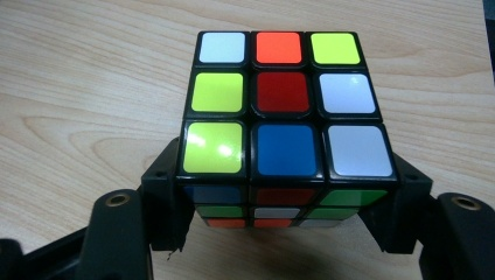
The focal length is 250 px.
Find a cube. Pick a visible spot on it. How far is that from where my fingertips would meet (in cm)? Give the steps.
Where the fingertips would meet: pixel (267, 154), depth ≈ 11.2 cm
Cube: pixel (279, 110), depth ≈ 6.4 cm
Ahead = object depth − fingertip depth = 6.4 − 11.2 = -4.8 cm
Right of the fingertips ≈ -0.1 cm
Down from the fingertips ≈ -1.4 cm
Straight-line distance = √(ahead² + right² + down²) = √((-4.8)² + (-0.1)² + (-1.4)²) = 5.0 cm
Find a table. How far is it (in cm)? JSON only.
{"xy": [88, 88], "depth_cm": 14.8}
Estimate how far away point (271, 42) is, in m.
0.075
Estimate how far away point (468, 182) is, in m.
0.120
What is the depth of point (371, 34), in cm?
16.8
